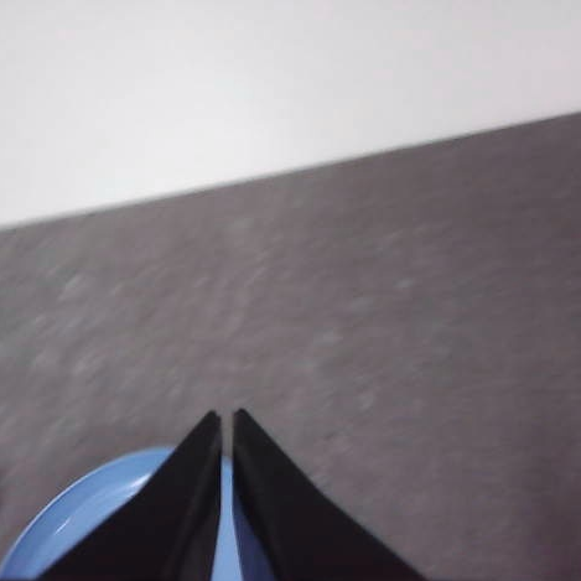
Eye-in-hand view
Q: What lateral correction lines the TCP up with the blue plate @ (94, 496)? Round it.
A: Best guess: 0.10 m to the left.
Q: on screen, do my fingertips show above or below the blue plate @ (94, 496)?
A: In the image, the fingertips are above the blue plate @ (94, 496).
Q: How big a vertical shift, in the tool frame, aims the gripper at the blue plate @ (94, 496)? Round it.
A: About 0.21 m down.
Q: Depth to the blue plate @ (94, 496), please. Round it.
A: Estimated at 0.41 m.
